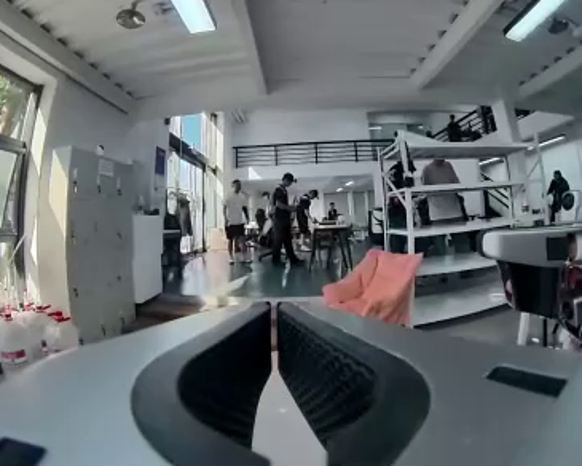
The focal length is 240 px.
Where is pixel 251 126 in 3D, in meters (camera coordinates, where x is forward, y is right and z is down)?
(4.519, -0.812, -2.149)

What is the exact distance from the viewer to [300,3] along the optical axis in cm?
133.9

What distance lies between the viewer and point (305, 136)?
14.839ft

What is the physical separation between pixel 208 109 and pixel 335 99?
1619mm

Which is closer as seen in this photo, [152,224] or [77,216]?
[77,216]

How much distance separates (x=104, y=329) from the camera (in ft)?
6.181

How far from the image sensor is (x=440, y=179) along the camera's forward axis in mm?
2785

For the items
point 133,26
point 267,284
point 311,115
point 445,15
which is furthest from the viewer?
point 311,115

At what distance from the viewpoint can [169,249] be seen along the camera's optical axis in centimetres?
378.5

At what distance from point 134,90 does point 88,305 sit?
2532 mm

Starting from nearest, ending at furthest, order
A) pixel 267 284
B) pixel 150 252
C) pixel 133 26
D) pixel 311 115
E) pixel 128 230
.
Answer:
pixel 133 26, pixel 128 230, pixel 150 252, pixel 267 284, pixel 311 115

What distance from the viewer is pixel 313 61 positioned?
7.045 ft

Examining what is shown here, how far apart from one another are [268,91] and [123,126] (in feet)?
6.531

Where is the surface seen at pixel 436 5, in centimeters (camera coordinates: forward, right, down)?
(127.0, 125.9, -179.3)

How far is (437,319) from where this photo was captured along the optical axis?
6.833 ft

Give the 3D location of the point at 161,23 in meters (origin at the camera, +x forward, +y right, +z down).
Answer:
(1.347, -1.074, -1.692)

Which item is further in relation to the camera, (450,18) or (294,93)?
(294,93)

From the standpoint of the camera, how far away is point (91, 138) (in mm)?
2017

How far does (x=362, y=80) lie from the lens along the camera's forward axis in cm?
252.8

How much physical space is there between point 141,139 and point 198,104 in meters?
1.151

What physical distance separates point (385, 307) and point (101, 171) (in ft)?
8.707

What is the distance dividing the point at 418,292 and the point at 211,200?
3.925 m

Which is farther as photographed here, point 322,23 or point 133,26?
point 322,23
